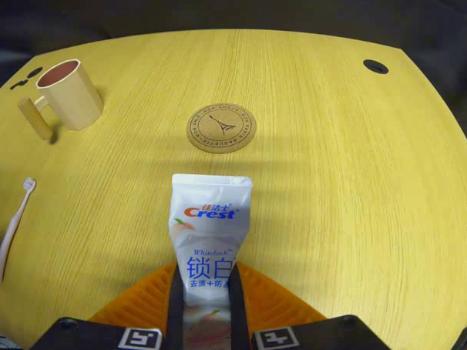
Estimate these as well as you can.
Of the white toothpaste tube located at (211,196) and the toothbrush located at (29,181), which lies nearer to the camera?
the white toothpaste tube
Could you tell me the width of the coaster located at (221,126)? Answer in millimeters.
91 mm
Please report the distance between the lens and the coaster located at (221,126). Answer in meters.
0.330 m
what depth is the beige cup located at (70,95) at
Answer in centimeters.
31.0 cm
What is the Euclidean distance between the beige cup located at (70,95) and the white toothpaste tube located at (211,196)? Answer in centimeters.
28.9 cm
